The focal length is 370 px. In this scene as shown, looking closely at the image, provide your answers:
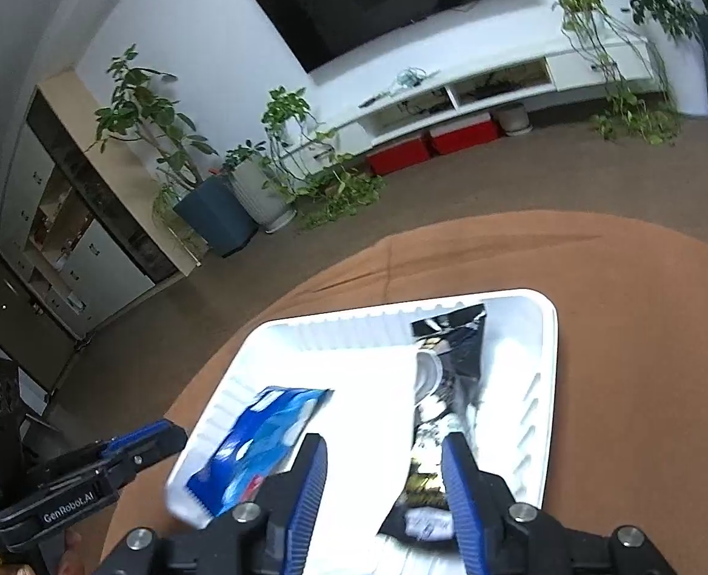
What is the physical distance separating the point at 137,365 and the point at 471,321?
2.304 metres

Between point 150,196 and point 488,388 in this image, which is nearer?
point 488,388

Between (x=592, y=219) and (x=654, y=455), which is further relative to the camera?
(x=592, y=219)

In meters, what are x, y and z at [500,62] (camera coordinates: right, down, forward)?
(0.582, -0.989, 1.279)

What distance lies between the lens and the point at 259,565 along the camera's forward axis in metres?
0.057

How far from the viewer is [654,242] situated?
0.222 m

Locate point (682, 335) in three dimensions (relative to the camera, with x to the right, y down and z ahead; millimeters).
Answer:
(204, 20, 162)

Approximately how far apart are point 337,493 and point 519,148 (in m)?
1.573

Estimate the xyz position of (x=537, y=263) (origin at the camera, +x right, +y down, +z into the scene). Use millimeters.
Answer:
(145, -23, 271)

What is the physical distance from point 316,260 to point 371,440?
1.365 metres

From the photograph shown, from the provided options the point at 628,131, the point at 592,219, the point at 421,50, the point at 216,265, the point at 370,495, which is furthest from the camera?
the point at 216,265

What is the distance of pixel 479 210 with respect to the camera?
1.212 m

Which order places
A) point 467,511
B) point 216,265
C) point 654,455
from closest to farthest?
point 467,511, point 654,455, point 216,265

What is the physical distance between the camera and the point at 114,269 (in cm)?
282.5

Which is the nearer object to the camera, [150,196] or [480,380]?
[480,380]

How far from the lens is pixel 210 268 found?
2.350 meters

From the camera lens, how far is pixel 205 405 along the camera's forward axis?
0.353m

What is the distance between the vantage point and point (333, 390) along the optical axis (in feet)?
0.918

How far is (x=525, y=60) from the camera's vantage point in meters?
1.191

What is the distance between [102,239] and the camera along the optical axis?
262.1cm

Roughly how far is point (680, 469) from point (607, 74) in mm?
1537

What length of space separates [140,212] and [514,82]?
2467 millimetres

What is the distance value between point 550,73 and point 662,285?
141.5cm
